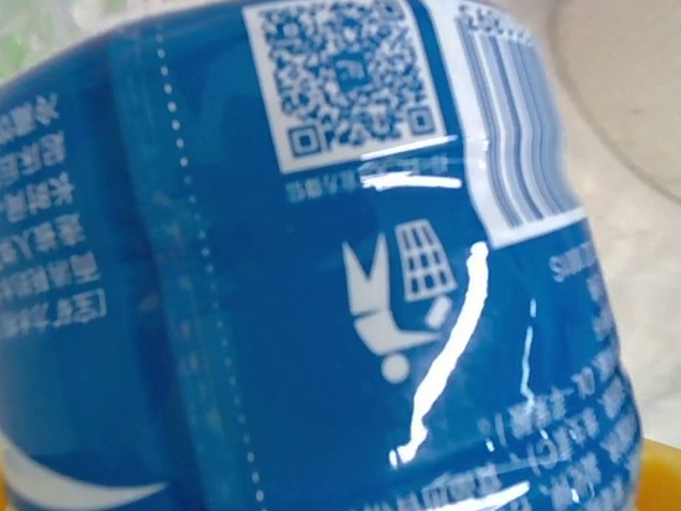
The spot at pixel 503,179 from the spot at pixel 574,265, distance? (Unit: inches)
Answer: 0.6
What distance separates the spot at pixel 308,315 from the spot at pixel 533,502? (Unit: inches)
Answer: 1.1
please estimate depth for the spot at pixel 508,163
(Unit: inches)
Answer: 2.4
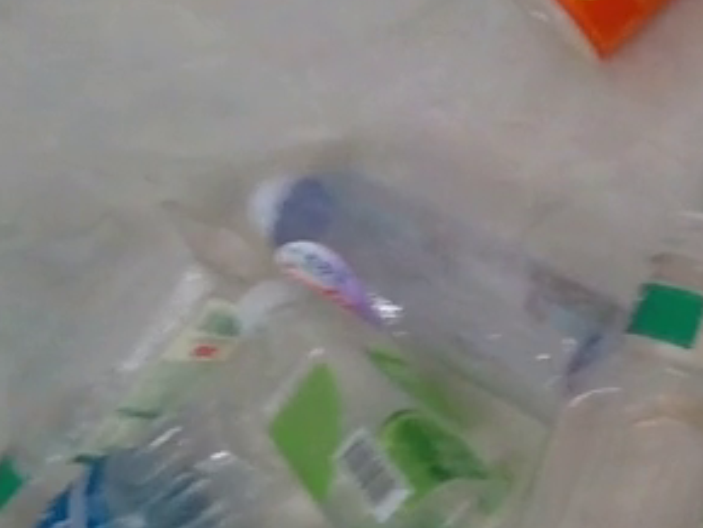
The spot at pixel 289,146 from the spot at pixel 229,32, distance? (Unit: inches)
Answer: 3.6
What distance separates the spot at pixel 76,13 from the spot at pixel 665,323? (Unit: inches)
Answer: 18.3
please estimate depth for the spot at pixel 199,85
(Unit: inches)
Answer: 21.6
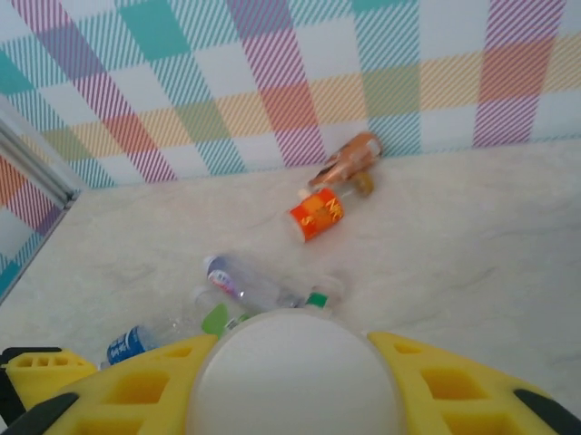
The spot at pixel 152,151 from the spot at pixel 150,278, distance? (Unit: inches)
Answer: 11.5
What distance separates the spot at pixel 55,139 from the spot at pixel 79,168? (Unit: inches)
Answer: 3.3
please estimate depth for the spot at pixel 152,151
(Unit: inches)
Answer: 30.2
